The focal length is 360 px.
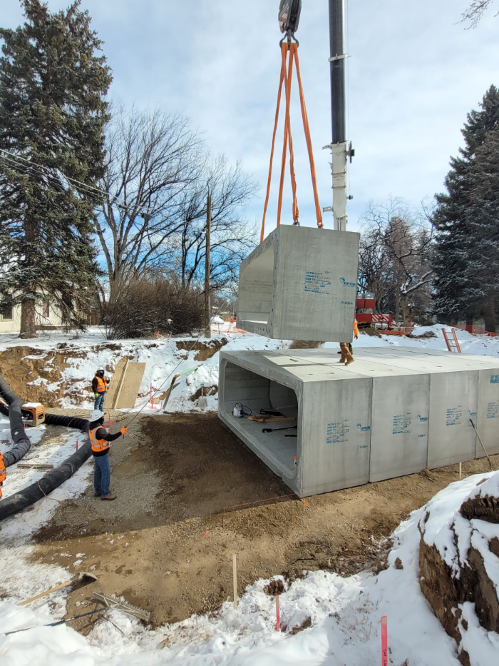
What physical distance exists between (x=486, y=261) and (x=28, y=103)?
2719 cm

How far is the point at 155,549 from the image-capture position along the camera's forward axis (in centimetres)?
522

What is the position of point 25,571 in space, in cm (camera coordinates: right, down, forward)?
(-296, 313, 472)

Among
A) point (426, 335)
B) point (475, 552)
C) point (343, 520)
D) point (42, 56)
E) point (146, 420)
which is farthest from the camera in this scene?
point (426, 335)

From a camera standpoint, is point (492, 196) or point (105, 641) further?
point (492, 196)

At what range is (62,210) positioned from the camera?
51.8ft

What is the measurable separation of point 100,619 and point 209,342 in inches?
484

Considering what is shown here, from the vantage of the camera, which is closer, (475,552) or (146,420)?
(475,552)

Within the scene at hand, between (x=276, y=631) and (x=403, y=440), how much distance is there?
4716 mm

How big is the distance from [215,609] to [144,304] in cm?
1450

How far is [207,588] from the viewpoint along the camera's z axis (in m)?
4.43

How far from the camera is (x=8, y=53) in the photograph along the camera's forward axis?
15.7 m

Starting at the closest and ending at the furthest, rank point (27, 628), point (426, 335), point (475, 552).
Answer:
point (475, 552), point (27, 628), point (426, 335)

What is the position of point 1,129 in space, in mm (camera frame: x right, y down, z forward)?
(-10803, -8846, 15103)

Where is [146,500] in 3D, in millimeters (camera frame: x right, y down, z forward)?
(-1907, 3070, 6631)

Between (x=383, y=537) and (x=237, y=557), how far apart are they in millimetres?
2194

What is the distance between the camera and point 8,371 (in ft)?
40.0

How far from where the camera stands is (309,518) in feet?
19.4

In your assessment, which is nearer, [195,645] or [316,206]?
[195,645]

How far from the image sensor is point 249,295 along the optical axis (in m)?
10.8

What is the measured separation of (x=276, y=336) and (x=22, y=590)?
5045 mm

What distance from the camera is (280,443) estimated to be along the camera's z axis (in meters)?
8.54

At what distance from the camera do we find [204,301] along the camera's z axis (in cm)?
1911
